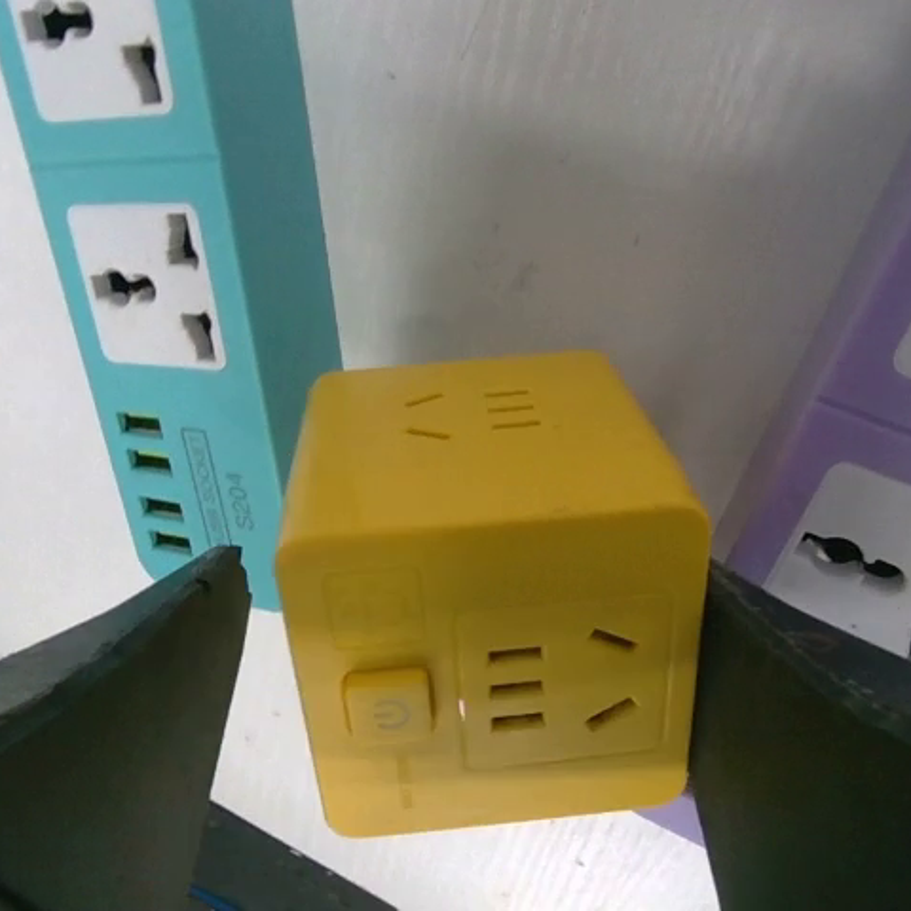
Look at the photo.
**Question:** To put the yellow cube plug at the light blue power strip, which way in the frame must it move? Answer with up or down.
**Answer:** up

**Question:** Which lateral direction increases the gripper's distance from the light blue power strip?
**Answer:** right

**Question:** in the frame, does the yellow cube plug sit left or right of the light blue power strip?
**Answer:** right

